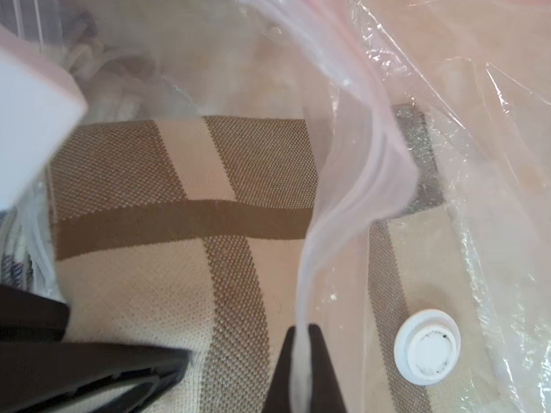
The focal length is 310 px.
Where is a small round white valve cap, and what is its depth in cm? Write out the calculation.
Location: (426, 351)
Opposite edges: (394, 347), (460, 347)
Apparent size = 460 - 394 = 66 px
Actual size ≈ 5.4 cm
Depth = focal length · actual size / apparent size = 310 · 5.4 / 66 = 25.4 cm
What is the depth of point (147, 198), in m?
0.136
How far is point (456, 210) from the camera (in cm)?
28.5
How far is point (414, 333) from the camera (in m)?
0.259
